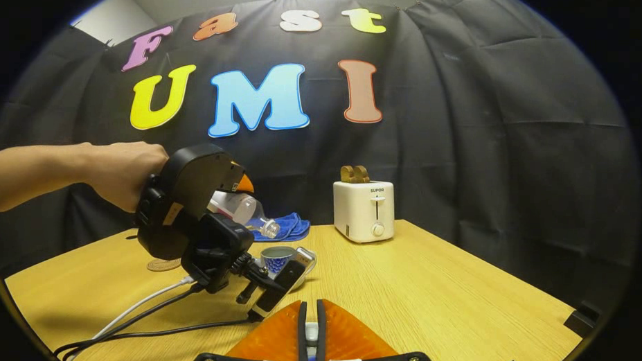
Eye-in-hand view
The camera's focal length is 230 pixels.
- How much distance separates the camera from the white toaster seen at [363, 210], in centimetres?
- 52.8 cm
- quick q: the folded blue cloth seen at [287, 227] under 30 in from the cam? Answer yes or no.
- yes
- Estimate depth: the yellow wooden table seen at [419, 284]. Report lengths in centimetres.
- 29.5 cm
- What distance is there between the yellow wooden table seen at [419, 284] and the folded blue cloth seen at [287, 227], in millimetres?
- 432 mm
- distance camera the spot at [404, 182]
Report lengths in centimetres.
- 79.6 cm
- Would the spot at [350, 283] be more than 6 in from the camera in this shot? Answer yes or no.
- yes
